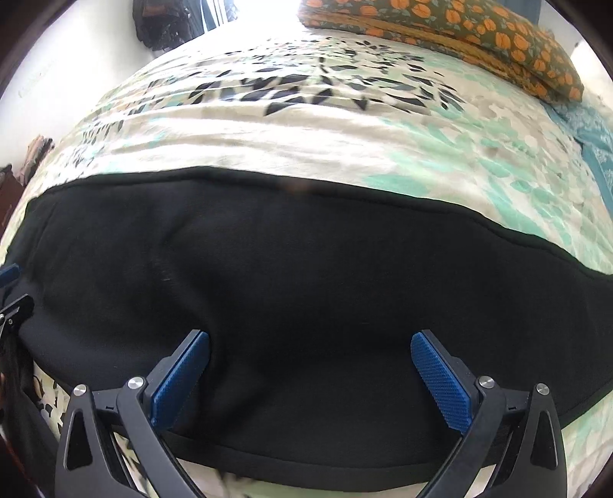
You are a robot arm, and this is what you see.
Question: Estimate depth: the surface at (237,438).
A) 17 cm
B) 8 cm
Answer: B

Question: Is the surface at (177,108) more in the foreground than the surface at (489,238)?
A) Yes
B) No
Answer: B

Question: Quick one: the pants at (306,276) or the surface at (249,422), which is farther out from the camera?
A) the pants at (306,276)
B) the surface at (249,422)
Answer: A

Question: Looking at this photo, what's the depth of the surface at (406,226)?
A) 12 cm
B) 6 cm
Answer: A

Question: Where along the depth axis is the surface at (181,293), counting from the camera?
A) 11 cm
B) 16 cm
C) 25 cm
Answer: A

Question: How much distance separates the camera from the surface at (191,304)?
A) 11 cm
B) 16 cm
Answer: A

